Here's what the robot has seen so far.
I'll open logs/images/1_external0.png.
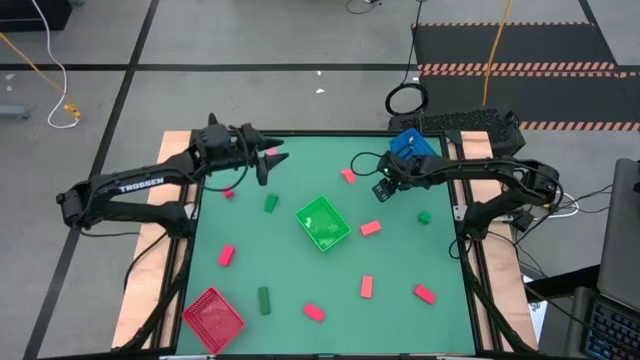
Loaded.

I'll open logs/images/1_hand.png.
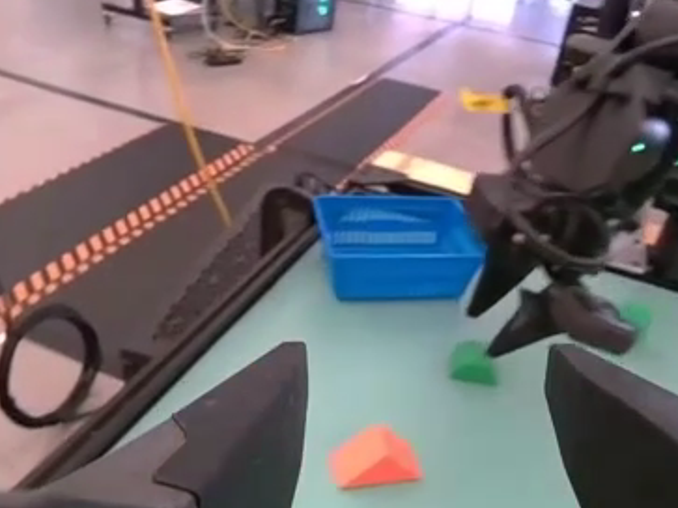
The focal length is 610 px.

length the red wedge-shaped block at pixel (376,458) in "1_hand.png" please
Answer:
About 2.3 in
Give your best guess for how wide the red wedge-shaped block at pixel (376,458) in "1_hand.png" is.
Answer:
About 1.5 in
